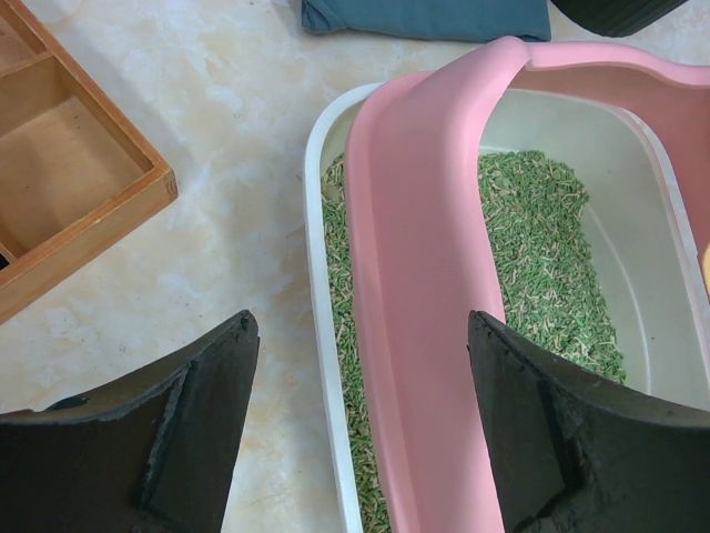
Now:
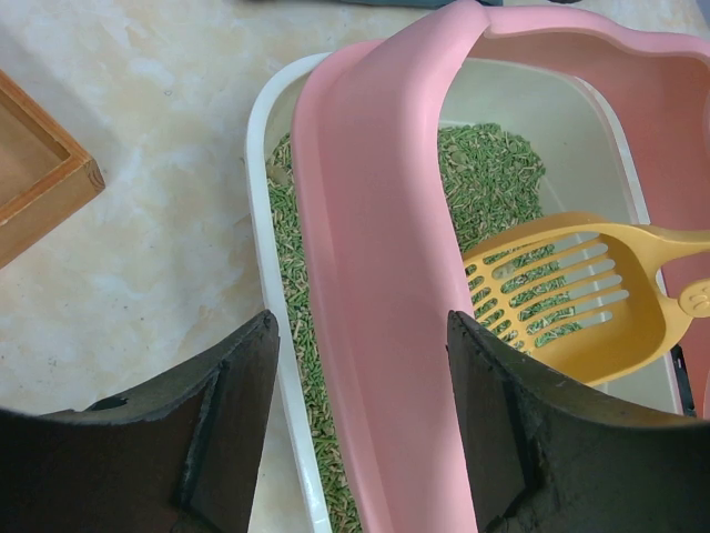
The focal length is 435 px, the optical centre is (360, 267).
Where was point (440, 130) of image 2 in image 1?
[485, 156]
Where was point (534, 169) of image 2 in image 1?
[577, 196]
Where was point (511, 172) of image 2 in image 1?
[554, 198]
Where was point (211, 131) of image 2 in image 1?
[272, 150]
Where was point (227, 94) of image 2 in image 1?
[288, 118]
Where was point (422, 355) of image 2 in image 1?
[455, 359]
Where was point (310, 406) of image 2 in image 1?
[347, 407]
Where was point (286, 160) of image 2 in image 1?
[338, 178]
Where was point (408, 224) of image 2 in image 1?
[448, 237]
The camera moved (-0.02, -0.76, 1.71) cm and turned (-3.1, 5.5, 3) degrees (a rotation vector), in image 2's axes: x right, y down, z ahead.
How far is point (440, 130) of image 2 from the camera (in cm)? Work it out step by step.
Same point in image 1: (485, 156)
Lens distortion: small
With the camera's turn undone = (485, 156) rotated by (3.1, -5.5, -3) degrees = (436, 128)
Parallax in x = 436 - 440 = -4 px, too small to triangulate
Depth by eye ≈ 33.8 cm
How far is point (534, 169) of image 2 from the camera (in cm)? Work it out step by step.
Same point in image 1: (577, 196)
Lens distortion: small
With the camera's turn undone = (577, 196) rotated by (3.1, -5.5, -3) degrees = (525, 165)
Parallax in x = 525 - 534 = -9 px, too small to triangulate
Depth by eye ≈ 35.8 cm
